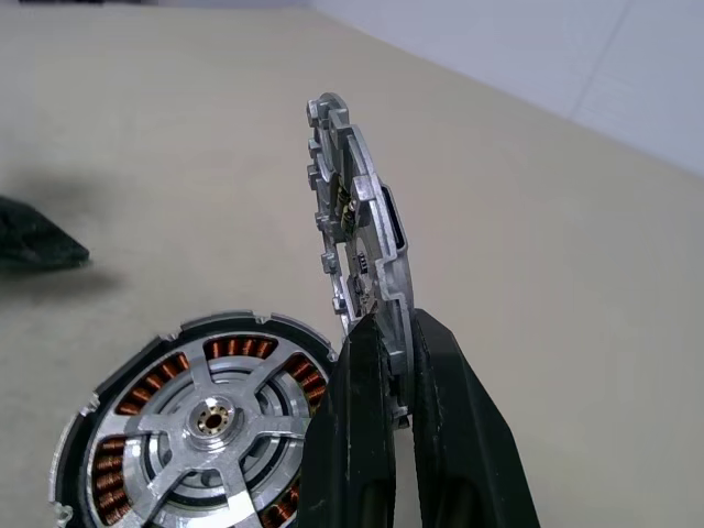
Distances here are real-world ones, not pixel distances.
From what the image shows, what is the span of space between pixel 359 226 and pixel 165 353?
0.071m

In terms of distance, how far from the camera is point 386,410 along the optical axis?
0.229 feet

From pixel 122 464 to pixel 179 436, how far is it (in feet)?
0.047

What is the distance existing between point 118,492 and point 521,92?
0.603m

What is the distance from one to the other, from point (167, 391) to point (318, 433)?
0.219 ft

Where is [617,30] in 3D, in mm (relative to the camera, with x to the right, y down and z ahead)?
(294, -255, 467)

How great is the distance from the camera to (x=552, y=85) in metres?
0.529

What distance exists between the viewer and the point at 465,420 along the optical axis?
0.221 ft

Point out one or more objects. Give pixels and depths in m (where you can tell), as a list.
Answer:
- spoked rotor [210,418]: 0.113 m
- housing [131,441]: 0.108 m
- lid [359,241]

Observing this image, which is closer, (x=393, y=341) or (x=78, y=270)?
(x=393, y=341)

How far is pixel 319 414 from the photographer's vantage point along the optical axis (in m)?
0.070

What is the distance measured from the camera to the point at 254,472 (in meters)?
0.104

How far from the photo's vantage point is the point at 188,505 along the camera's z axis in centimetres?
10.0

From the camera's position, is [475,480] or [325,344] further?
[325,344]

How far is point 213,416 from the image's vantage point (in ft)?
0.371

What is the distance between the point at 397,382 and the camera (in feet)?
0.278

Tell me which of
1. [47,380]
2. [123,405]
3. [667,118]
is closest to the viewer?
[123,405]

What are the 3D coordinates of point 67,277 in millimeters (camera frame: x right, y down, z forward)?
(-146, 7, 225)
